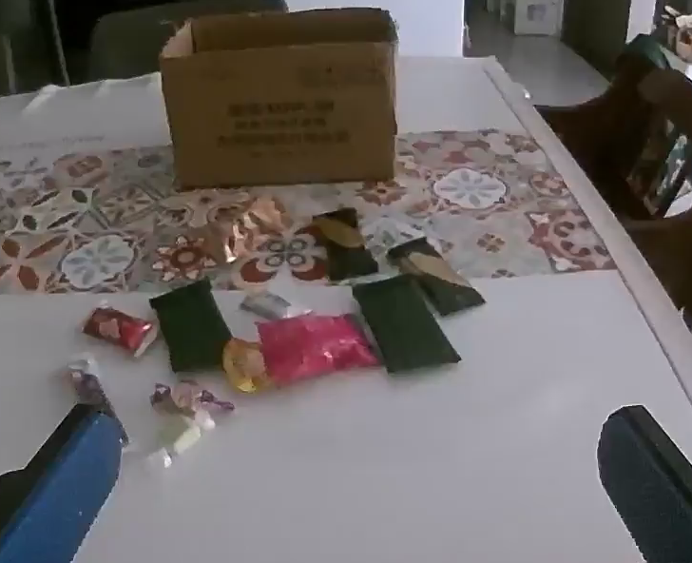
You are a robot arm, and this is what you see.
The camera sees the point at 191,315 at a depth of 43.7 centimeters.
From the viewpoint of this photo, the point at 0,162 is 69.9 centimeters away.
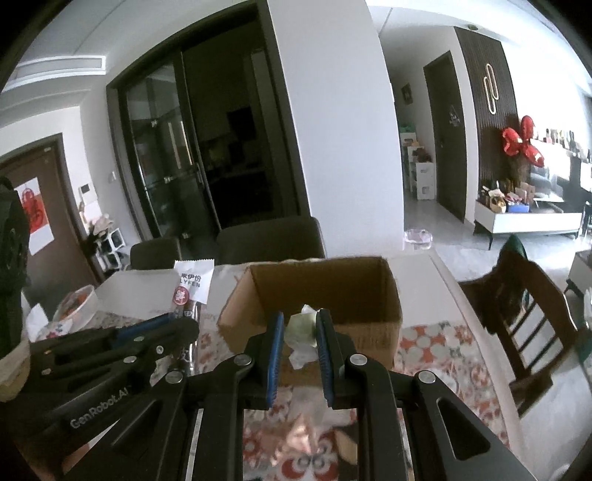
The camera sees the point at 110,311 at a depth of 60.4 centimeters.
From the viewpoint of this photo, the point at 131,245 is 177.5 centimeters away.
